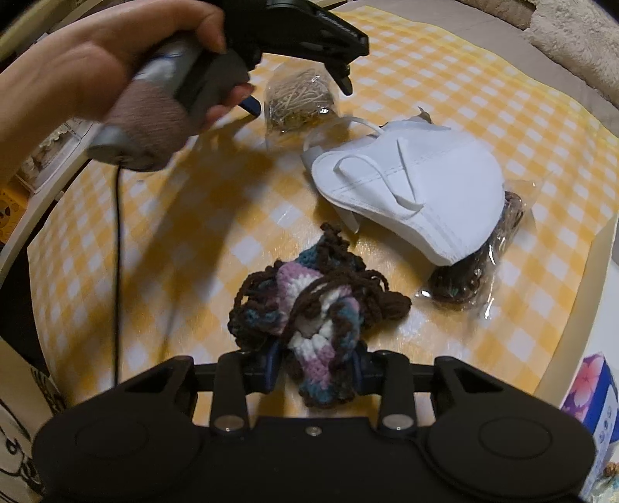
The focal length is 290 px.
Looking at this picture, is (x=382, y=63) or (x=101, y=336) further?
(x=382, y=63)

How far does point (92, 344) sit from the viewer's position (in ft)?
0.62

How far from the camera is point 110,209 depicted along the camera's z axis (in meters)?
0.25

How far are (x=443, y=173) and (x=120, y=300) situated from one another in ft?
0.91

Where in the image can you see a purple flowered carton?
(592,395)

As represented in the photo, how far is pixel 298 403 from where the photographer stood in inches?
6.39

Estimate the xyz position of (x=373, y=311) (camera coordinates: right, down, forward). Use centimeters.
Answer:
(2.7, 2.0, 13.3)

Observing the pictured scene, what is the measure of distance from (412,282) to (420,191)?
0.200ft

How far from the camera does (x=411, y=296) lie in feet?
0.61

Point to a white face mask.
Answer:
(418, 186)

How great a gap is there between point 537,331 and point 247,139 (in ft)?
1.00

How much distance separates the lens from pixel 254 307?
0.12 meters

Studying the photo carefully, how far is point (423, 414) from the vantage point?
0.449 ft

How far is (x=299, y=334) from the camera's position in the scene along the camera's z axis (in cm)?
11.3

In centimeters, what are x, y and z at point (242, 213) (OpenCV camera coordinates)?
(-5.9, -4.5, 22.5)

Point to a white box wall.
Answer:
(581, 309)

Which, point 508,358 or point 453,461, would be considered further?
point 508,358

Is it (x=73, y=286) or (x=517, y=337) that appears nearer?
(x=517, y=337)

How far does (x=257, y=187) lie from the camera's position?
0.767 feet

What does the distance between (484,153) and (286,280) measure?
0.20 meters
